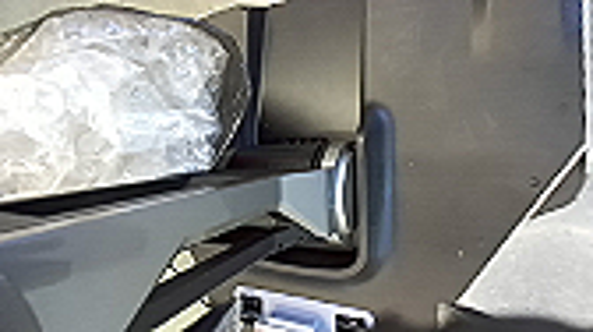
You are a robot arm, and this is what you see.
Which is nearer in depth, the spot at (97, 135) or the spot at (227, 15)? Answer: The spot at (97, 135).
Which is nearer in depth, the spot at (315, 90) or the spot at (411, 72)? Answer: The spot at (411, 72).
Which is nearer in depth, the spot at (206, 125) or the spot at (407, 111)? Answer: The spot at (206, 125).
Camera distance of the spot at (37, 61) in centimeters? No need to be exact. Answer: ~23 cm.
